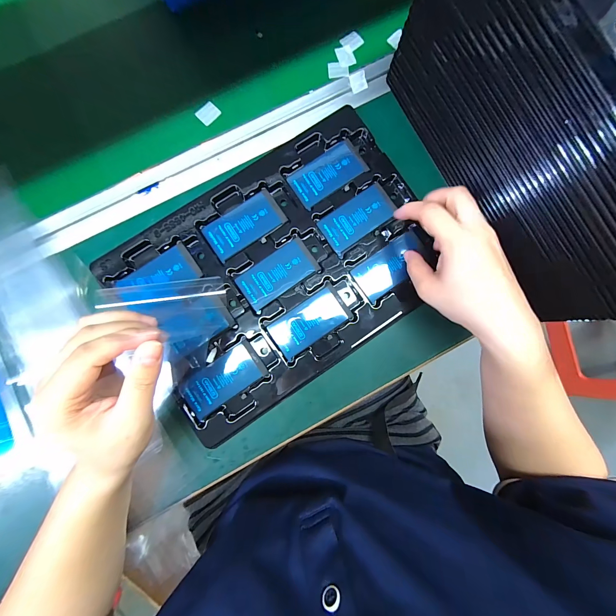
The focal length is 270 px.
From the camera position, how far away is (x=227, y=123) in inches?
12.70

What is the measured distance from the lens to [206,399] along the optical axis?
284 mm

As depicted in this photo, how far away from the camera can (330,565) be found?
189 millimetres

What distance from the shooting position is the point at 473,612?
147mm

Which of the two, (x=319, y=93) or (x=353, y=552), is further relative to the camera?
(x=319, y=93)

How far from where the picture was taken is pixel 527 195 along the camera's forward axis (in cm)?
26.9

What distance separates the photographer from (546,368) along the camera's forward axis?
23.6 cm

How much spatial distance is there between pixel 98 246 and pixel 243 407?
0.766ft

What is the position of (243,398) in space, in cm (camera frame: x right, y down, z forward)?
(-6.7, 9.4, 28.6)

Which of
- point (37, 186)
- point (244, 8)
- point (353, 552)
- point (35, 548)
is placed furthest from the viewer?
point (244, 8)

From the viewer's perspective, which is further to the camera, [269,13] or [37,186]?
[269,13]

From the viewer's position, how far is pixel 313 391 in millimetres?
306

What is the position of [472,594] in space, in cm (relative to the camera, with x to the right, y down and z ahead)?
(9.2, 16.1, 15.4)

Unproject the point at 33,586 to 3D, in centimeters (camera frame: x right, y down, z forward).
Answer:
(-21.8, 22.1, 21.8)

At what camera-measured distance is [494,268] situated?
8.86 inches

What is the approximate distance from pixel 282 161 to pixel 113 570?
432mm

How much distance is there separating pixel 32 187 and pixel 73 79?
13.5 cm

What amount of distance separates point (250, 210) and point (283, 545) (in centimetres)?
30.7

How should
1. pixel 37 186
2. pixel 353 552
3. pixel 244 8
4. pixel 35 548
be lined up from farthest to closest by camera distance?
pixel 244 8 → pixel 37 186 → pixel 35 548 → pixel 353 552

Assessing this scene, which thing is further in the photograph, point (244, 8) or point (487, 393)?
point (244, 8)

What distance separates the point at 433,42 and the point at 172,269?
342 mm

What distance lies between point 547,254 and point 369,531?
29.6 cm

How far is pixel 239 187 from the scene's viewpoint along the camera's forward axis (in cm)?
29.4
